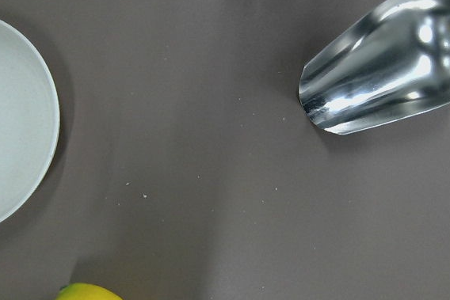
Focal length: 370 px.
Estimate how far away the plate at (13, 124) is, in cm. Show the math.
True size ≈ 16.1 cm
Opposite edges: (13, 28), (13, 212)
Size in pixels = 212 − 28 = 184 px
Distance from the camera = focal length × true size / size in pixels = 370 × 16.1 / 184 = 32.4 cm
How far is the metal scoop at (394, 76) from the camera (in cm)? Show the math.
True size ≈ 9.5 cm
Opposite edges: (373, 9), (408, 117)
Size in pixels = √((408 − 373)² + (117 − 9)²) = 114 px
Distance from the camera = focal length × true size / size in pixels = 370 × 9.5 / 114 = 30.8 cm
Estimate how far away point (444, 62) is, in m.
0.30
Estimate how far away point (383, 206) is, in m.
0.32
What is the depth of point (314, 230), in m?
0.33
